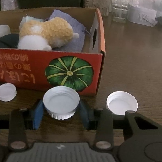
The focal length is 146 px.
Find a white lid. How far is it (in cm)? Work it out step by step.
Pixel: (61, 102)
Edges: (43, 95), (76, 108)
Apparent size = sqrt((76 - 43)^2 + (108 - 95)^2) = 35 px
True size: about 3.6 cm
Distance from the camera = focal length * true size / apparent size = 146 * 3.6 / 35 = 15.0 cm
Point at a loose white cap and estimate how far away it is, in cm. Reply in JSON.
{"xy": [121, 102], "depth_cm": 17.0}
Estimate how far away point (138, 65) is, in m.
0.256
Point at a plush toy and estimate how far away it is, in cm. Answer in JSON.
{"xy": [49, 32], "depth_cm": 25.2}
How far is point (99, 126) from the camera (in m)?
0.072
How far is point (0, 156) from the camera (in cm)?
4.5
